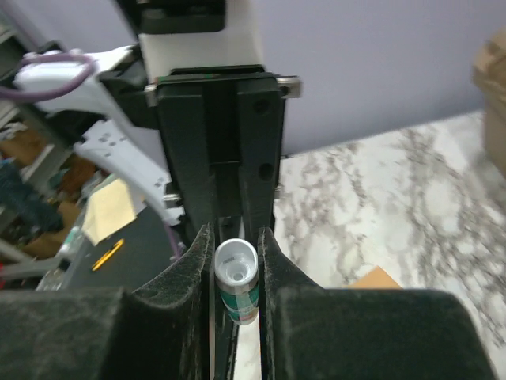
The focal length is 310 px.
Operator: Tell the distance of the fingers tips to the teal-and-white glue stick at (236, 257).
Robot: approx. 0.023 m
